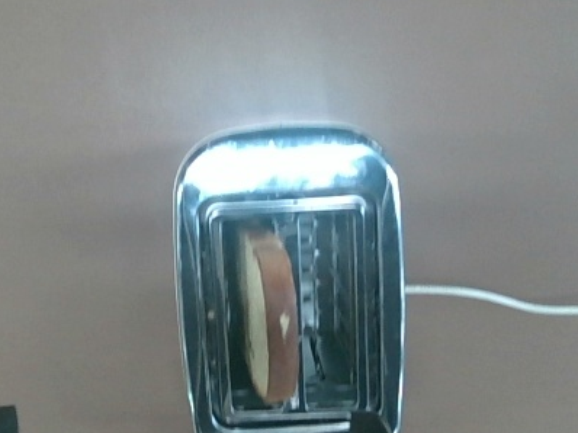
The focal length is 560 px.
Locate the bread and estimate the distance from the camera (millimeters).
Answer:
(270,320), 328 millimeters

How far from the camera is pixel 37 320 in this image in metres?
0.553

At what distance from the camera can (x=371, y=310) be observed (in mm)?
396

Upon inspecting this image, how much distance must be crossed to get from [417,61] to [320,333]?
272 mm

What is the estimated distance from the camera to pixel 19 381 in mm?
560

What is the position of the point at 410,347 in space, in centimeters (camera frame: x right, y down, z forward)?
(12.1, 13.3, 58.3)

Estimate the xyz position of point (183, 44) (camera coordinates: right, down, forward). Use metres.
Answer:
(-0.101, -0.164, 0.529)

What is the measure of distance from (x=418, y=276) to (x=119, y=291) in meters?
0.300

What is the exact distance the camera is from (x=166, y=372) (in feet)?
1.867

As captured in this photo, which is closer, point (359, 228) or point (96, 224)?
point (359, 228)

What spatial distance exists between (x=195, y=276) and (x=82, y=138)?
240 millimetres

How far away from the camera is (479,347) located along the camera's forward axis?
0.588m

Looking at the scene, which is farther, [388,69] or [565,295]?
[565,295]

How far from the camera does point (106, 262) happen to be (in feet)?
1.805

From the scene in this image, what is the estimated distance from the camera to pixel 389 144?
0.554 m

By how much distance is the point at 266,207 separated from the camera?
371 mm

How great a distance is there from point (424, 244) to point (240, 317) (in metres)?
0.249

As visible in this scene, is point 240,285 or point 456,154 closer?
point 240,285
